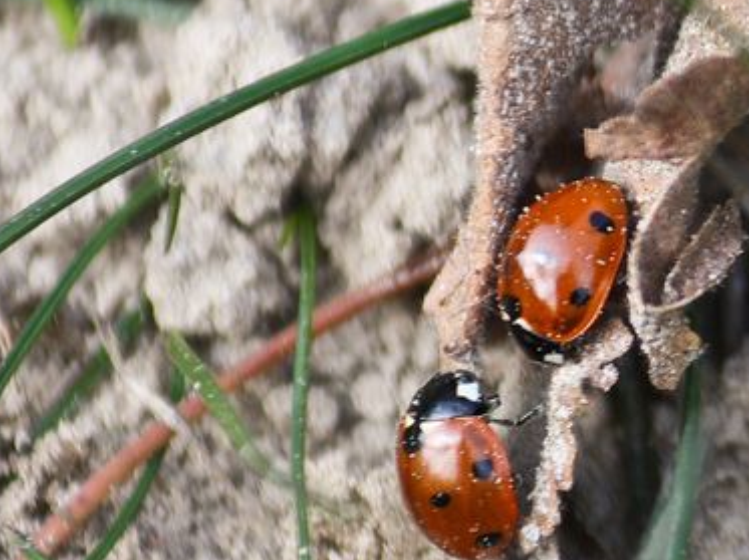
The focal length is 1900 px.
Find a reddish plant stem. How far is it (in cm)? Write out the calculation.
Location: (225, 380)
Edges: (33, 540), (442, 251)
Size in pixels = √((442 - 33)² + (540 - 251)²) = 501 px
Real size ≈ 2.0 cm
Depth = focal length · real size / size in pixels = 1900 · 2.0 / 501 = 7.6 cm
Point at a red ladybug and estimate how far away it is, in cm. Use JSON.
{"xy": [563, 265], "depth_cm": 7.3}
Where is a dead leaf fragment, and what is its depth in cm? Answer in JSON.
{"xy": [549, 57], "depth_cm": 7.5}
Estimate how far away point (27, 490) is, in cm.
7.7
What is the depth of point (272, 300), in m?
0.079
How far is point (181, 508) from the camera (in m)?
0.078
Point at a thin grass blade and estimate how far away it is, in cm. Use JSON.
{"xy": [9, 374], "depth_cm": 7.4}
